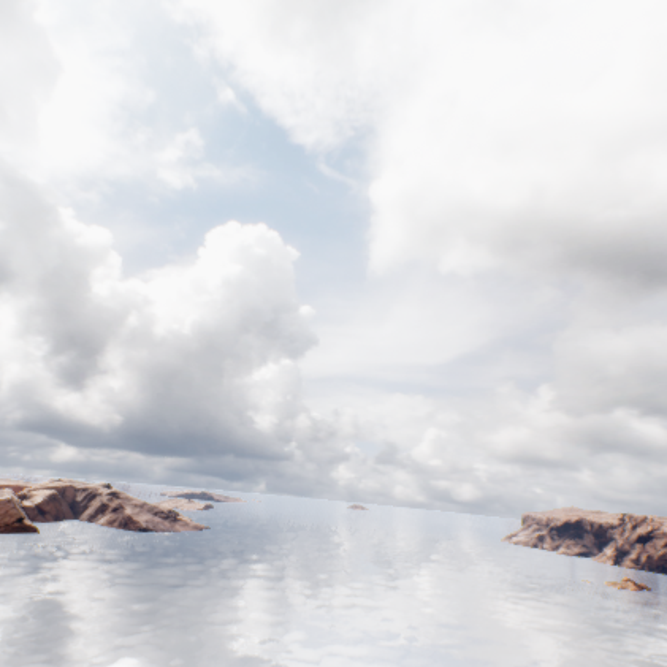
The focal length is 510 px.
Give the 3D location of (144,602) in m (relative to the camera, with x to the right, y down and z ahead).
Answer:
(-23.48, 33.84, 56.28)

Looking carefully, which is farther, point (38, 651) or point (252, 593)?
point (252, 593)

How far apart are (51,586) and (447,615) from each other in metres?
53.7

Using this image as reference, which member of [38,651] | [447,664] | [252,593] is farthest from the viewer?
[252,593]

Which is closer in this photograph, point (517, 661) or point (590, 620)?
point (517, 661)

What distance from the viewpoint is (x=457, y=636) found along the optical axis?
58.6 metres

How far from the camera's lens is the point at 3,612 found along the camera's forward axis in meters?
46.4

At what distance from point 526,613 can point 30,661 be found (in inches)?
2674

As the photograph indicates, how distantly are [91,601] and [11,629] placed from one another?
13.1m

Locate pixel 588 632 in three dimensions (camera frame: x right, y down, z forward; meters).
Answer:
(33.31, 40.73, 67.64)

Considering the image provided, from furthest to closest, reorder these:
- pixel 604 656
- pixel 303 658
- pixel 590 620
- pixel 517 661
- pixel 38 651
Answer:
pixel 590 620, pixel 604 656, pixel 517 661, pixel 303 658, pixel 38 651

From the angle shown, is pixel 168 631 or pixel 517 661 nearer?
pixel 168 631

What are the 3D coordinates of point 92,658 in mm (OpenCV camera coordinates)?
(-20725, 28193, 37850)

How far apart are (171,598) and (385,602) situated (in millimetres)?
31223

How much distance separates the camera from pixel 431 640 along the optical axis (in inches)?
2177

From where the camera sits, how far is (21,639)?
3988 cm

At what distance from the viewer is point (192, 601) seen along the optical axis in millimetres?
59735

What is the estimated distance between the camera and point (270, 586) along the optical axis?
7309 cm

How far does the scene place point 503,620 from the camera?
227ft

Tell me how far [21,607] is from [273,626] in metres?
28.2

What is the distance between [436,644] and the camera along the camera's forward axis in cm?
5429

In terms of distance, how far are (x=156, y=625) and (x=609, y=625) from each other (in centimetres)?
6434

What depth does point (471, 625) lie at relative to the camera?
64.5 m
